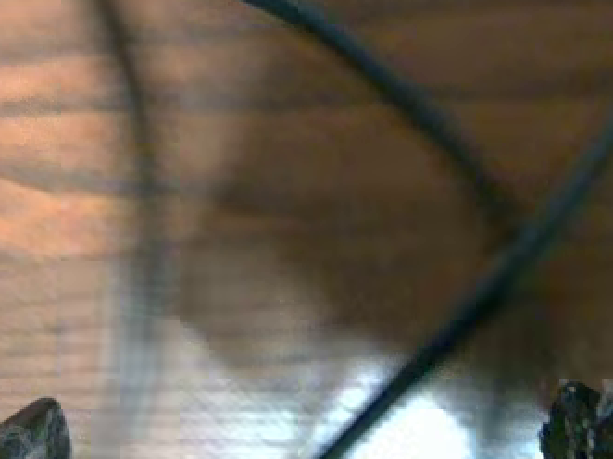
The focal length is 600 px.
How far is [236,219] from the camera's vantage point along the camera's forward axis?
0.119 m

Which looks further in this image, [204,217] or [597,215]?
[204,217]

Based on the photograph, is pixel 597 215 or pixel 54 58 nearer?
pixel 597 215

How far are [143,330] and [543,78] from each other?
0.301ft

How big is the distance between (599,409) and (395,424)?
38 millimetres

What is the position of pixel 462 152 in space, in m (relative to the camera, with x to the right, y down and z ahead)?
(0.027, -0.013, 0.105)

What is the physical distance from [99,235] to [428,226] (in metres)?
0.070

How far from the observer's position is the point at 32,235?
0.134 metres

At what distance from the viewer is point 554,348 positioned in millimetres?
104

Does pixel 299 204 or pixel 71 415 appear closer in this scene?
pixel 299 204

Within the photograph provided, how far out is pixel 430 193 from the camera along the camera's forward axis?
0.108 metres

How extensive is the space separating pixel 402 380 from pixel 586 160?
50mm

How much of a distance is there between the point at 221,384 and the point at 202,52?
0.067m

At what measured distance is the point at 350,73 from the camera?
10.9 centimetres

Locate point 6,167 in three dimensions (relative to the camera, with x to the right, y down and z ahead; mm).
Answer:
(-68, -14, 134)

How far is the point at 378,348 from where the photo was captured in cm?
11.3

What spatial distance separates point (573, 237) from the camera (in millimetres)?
101

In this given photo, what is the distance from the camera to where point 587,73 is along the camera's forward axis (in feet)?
0.322

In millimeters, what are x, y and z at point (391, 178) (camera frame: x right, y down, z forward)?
(15, -9, 109)

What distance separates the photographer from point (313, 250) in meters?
0.115

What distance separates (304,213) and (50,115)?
0.199 ft
